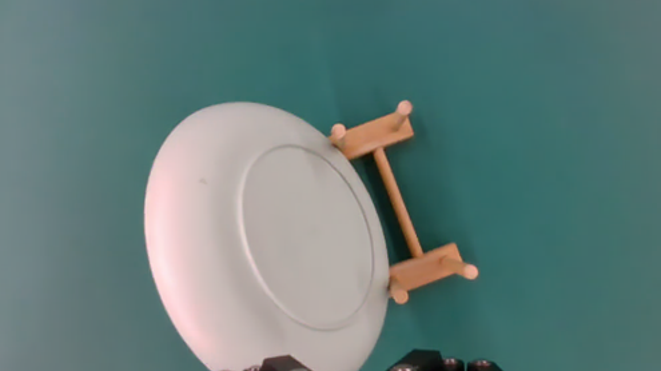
what is distance of the spot at pixel x=536, y=88 to the camera
Answer: 485 millimetres
Work out how far the spot at pixel x=79, y=62 is from the camera's viewpoint.
Answer: 495 millimetres
the depth at the spot at pixel x=154, y=24?
Answer: 496 millimetres
